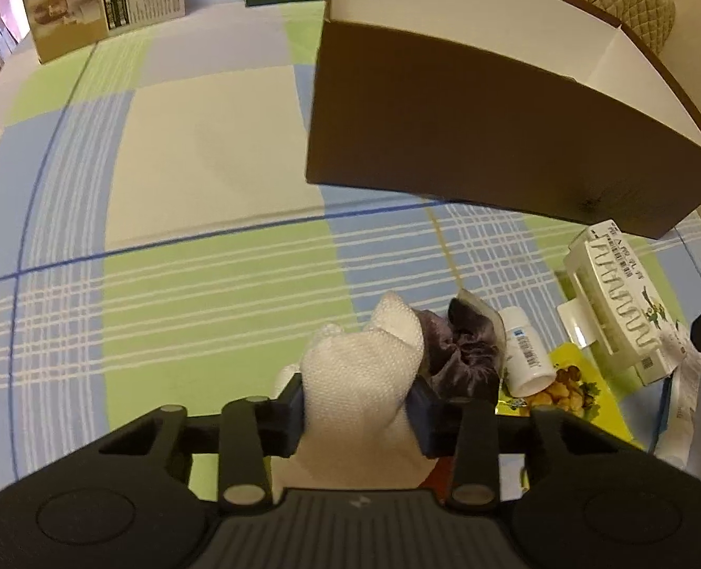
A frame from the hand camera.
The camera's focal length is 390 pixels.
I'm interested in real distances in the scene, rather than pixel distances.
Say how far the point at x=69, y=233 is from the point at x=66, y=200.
3.2 cm

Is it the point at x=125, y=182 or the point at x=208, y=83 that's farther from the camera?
the point at x=208, y=83

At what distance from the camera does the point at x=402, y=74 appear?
17.6 cm

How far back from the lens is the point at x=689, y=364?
22.7 cm

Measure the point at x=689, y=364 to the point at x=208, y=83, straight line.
47.2 cm

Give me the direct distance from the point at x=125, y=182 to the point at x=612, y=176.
34.7 cm

